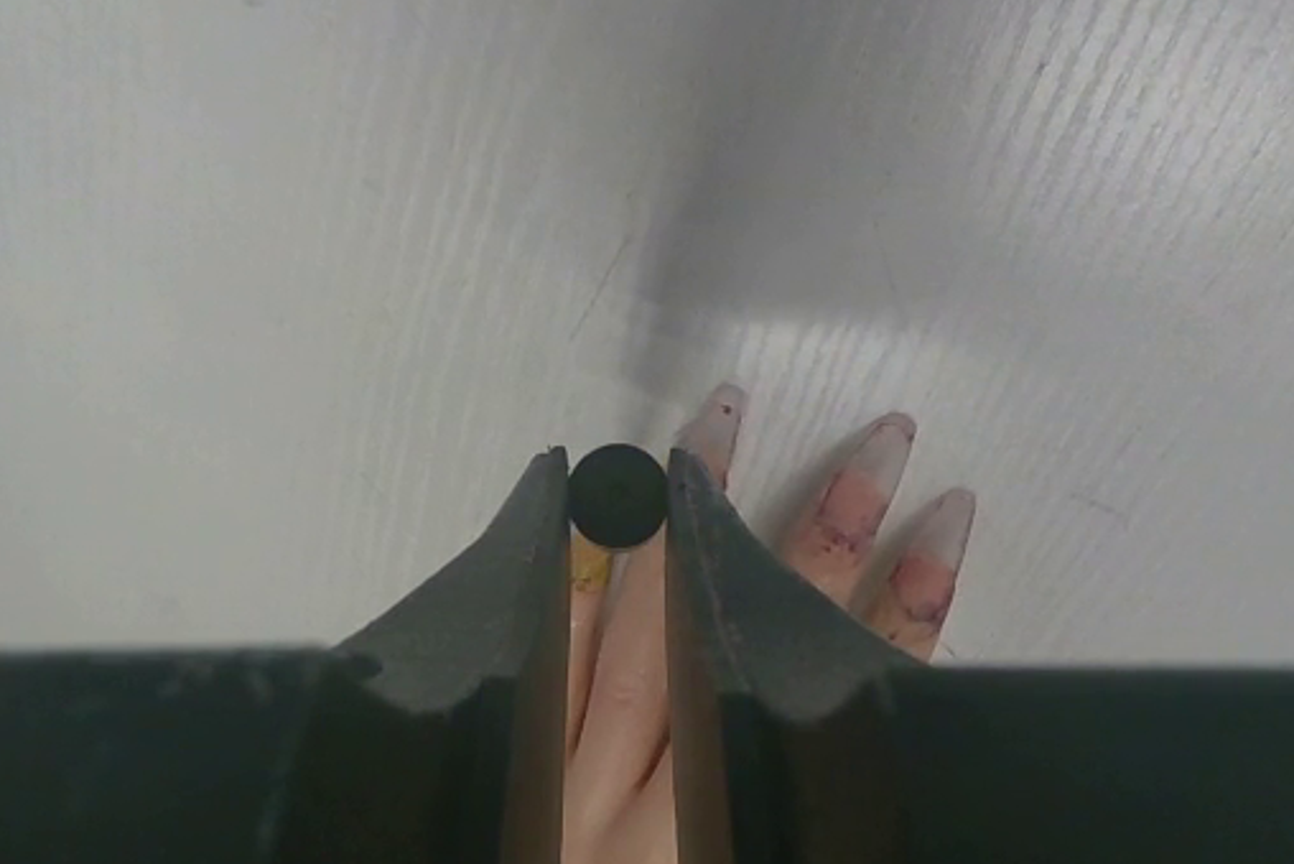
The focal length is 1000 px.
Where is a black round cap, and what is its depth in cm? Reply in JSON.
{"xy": [617, 482], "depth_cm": 13.8}
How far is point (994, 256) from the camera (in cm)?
15.7
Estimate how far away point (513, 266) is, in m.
0.180
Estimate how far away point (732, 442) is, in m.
0.181
